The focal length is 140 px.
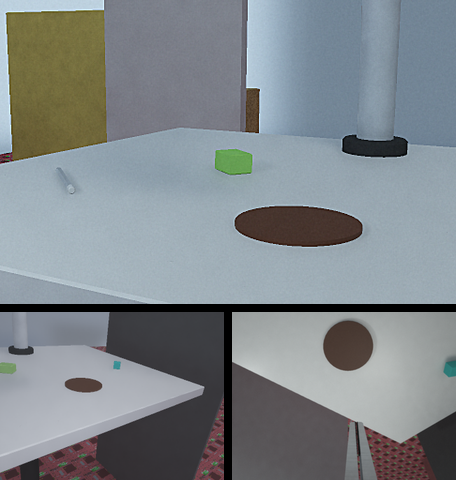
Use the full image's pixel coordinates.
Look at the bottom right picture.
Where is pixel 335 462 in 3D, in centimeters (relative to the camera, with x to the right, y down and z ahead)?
(-4.2, 32.4, 68.7)

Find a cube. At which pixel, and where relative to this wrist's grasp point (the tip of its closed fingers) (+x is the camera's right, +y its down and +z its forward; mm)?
[450,368], offset (202, -82, 144)

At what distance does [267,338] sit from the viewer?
27.7cm

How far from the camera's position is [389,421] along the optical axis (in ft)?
1.377

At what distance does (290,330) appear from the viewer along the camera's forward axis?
26.6 cm

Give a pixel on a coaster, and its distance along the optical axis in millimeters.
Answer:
(348, 345), 277 millimeters

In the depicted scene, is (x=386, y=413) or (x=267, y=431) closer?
(x=386, y=413)

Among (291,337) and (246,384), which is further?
(246,384)

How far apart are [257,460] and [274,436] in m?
0.108

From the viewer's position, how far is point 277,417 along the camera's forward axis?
2.176 ft

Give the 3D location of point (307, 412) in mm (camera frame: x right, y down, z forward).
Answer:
(-206, 90, 792)

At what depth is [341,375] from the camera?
324 mm

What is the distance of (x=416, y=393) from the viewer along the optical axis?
350 mm

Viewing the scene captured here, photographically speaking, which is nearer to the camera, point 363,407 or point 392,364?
point 392,364

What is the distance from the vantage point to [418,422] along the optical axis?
0.419 m

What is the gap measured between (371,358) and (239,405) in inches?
23.60

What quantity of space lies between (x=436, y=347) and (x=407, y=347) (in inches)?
2.25

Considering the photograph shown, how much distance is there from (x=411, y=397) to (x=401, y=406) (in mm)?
33

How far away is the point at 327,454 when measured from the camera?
692mm
